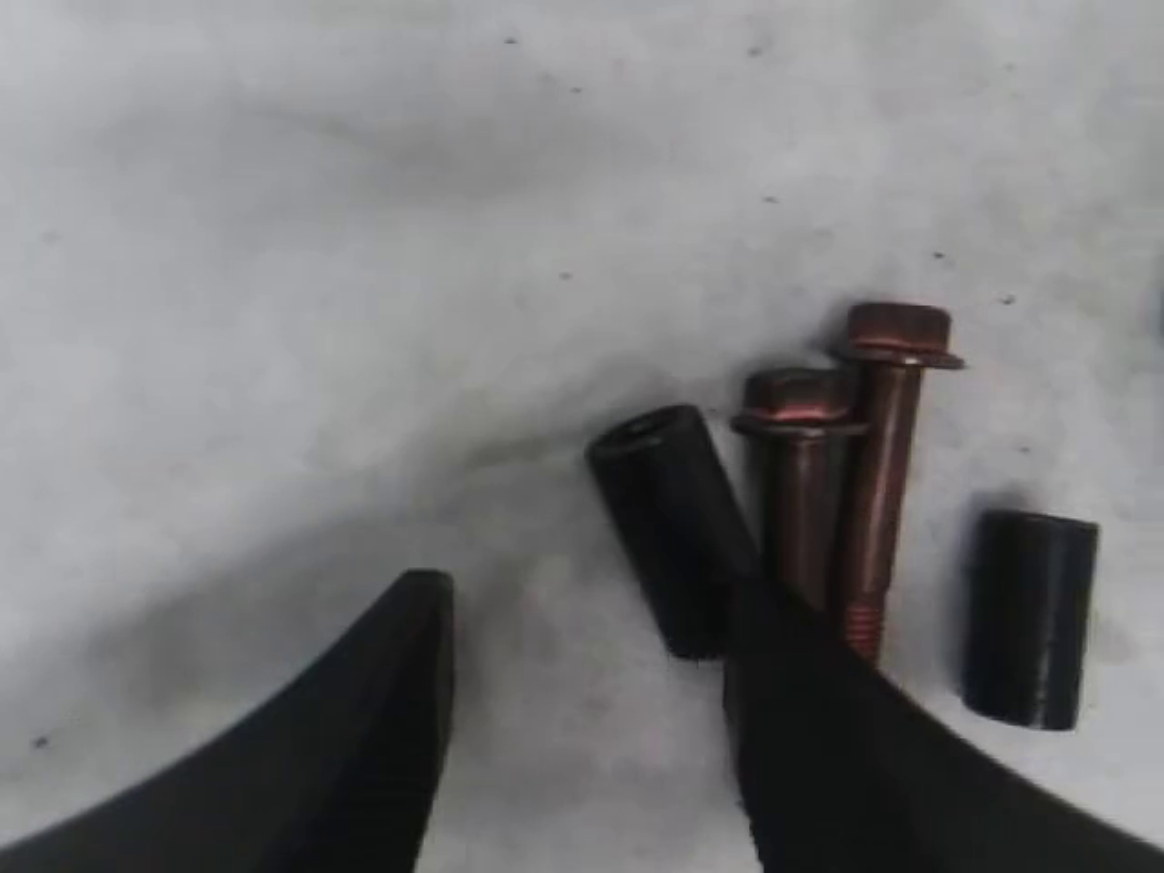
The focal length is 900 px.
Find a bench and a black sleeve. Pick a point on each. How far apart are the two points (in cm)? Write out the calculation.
Bench: pixel (275, 219), depth ≈ 12.3 cm
Black sleeve: pixel (673, 528), depth ≈ 12.7 cm
Difference in the image plane ≈ 7.0 cm
Depth difference = 12.7 - 12.3 = 0.4 cm
Straight-line distance = √(difference in the image plane² + depth difference²) = √(7.0² + 0.4²) = 7.0 cm
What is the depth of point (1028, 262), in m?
0.16
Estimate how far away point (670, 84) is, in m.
0.14
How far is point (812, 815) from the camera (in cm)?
8.6
